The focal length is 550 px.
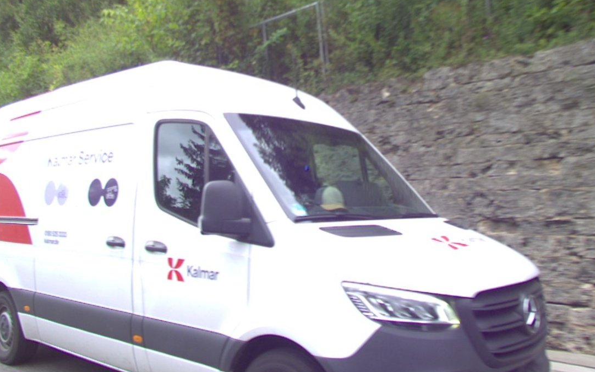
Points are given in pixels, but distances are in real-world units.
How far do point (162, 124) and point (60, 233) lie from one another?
4.49ft

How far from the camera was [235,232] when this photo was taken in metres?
4.02

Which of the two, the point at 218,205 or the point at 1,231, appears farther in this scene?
the point at 1,231

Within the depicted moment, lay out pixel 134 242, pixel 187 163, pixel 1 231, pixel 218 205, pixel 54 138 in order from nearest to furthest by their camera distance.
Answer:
pixel 134 242, pixel 218 205, pixel 54 138, pixel 1 231, pixel 187 163

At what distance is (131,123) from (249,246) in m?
1.85

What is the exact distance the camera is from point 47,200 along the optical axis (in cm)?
501

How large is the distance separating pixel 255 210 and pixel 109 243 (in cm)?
129

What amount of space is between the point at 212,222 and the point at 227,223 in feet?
0.38

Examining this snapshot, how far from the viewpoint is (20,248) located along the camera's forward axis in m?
4.94

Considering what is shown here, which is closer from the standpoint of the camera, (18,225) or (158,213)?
(158,213)

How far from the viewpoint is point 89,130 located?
4.63 m

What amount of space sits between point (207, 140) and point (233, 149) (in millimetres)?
426

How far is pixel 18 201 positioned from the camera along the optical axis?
5.01 metres

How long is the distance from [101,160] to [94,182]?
0.22 m

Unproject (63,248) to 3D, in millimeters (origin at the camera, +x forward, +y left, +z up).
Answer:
(4410, 1892, -490)

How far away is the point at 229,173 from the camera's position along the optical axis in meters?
5.79

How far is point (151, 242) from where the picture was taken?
381 cm

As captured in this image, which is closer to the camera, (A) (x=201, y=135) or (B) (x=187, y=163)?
(A) (x=201, y=135)

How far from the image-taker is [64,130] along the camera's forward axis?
4676 mm

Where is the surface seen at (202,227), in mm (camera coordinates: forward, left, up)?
(4010, 701, -300)

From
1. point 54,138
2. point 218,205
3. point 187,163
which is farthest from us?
point 187,163

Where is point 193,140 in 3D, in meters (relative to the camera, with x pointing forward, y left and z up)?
(5.29, 1.01, 0.42)

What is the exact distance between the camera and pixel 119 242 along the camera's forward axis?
398 centimetres
